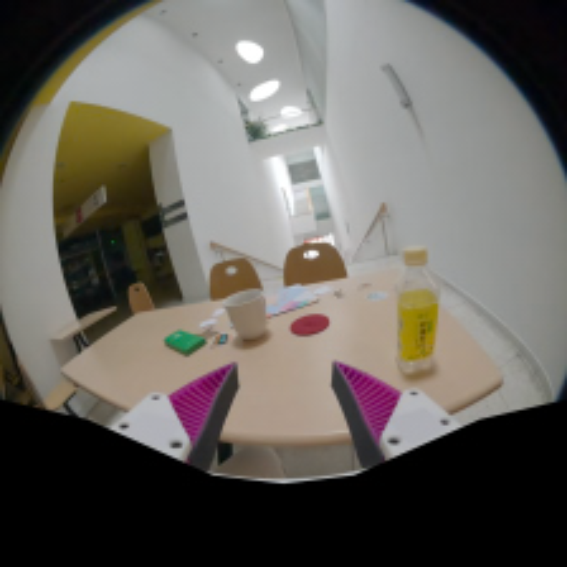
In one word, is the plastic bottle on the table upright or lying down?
Upright

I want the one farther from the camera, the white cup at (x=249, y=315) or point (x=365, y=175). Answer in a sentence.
Point (x=365, y=175) is further.

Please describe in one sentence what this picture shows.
A two-fingered gripper faces a wooden table holding a cup, a bottle, a flat round disc and several small items, with chairs and a tall, bright hallway beyond.

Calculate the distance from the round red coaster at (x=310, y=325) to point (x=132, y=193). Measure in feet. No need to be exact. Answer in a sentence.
It's about 21 feet.

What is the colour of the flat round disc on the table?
The flat round disc is red.

